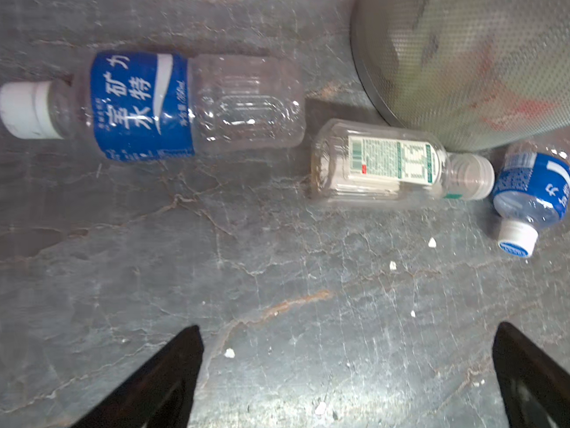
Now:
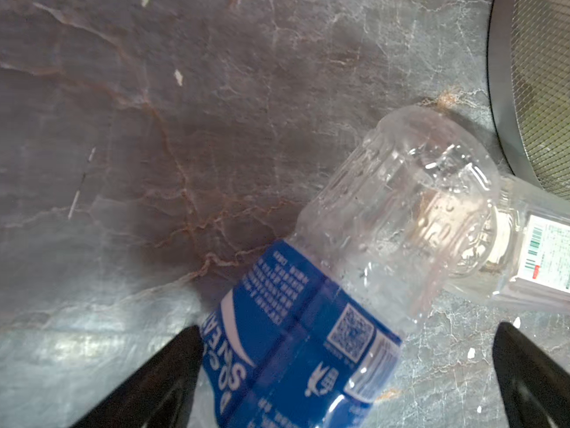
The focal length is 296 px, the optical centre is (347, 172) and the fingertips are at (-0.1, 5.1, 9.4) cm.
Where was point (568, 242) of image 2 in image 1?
[388, 148]
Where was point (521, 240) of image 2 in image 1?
[346, 153]
